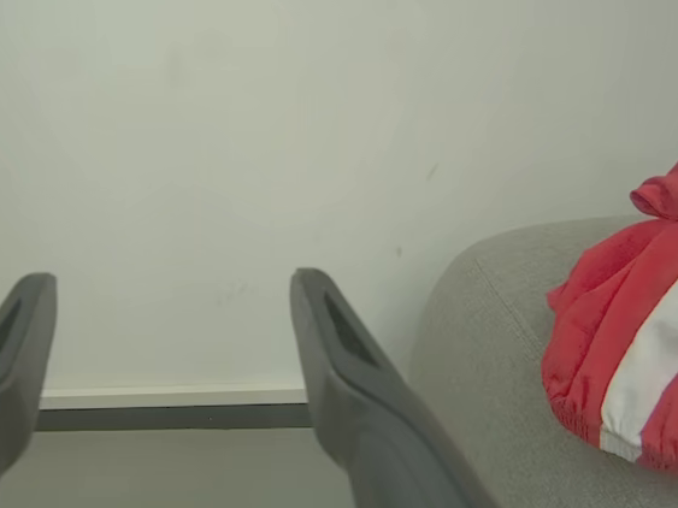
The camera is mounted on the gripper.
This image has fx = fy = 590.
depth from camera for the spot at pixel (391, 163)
Somewhere near 640 mm.

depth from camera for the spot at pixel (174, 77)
Somewhere near 562 mm.

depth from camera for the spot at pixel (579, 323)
Somewhere near 363 mm.

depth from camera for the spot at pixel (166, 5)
Somewhere near 531 mm.

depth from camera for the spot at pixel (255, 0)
Somewhere near 545 mm.

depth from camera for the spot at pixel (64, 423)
Somewhere near 754 mm.

